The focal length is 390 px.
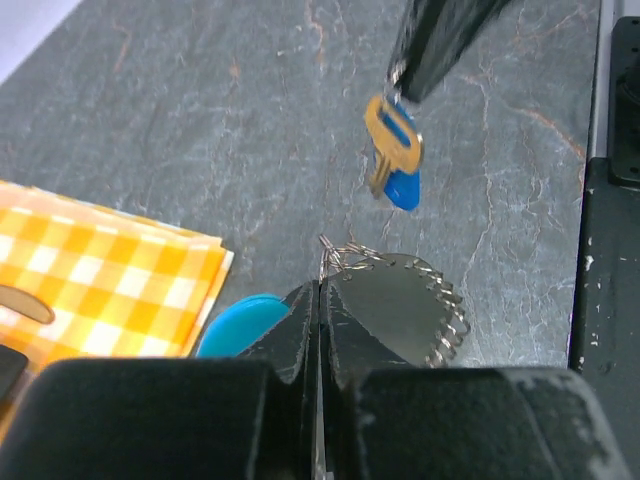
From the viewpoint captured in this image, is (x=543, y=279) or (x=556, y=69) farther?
(x=556, y=69)

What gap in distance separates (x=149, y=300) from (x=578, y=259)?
33.3cm

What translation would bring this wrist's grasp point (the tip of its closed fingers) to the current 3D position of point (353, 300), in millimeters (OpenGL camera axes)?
(12, -4, -1)

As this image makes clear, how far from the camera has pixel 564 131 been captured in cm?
33.7

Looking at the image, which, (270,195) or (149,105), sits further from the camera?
(149,105)

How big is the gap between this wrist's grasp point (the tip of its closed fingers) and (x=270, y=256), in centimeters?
18.2

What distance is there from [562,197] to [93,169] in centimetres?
44.7

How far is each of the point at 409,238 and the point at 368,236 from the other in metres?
0.033

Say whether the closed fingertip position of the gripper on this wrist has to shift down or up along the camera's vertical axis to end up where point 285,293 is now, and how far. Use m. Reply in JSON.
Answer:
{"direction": "down", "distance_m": 0.022}

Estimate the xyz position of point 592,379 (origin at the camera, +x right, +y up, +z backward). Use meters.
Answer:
(0.168, -0.087, -0.244)

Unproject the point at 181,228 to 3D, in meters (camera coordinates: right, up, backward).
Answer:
(-0.129, 0.011, -0.350)

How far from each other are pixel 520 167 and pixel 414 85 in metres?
0.262

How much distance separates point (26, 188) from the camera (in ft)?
1.353

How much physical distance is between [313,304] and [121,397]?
9.0 cm

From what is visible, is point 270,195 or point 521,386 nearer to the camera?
point 521,386

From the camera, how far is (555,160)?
32.5cm

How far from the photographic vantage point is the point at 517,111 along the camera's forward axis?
355mm

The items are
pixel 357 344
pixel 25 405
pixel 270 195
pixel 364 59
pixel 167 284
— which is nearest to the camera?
pixel 25 405

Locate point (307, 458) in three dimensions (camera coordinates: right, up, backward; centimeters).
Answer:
(-0.3, -3.8, -6.7)

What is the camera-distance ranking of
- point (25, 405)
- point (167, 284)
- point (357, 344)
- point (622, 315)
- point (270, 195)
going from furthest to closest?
point (270, 195) > point (167, 284) > point (622, 315) > point (357, 344) > point (25, 405)

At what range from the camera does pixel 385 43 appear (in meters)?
0.429

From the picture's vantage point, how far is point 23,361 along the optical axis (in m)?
0.291

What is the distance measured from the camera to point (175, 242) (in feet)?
1.115

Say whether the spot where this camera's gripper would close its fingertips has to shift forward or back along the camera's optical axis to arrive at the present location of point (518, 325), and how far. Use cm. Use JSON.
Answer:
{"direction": "forward", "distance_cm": 11.8}

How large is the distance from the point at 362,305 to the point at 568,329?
189 millimetres

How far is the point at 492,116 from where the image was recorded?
35.7cm

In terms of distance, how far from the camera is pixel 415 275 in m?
0.157
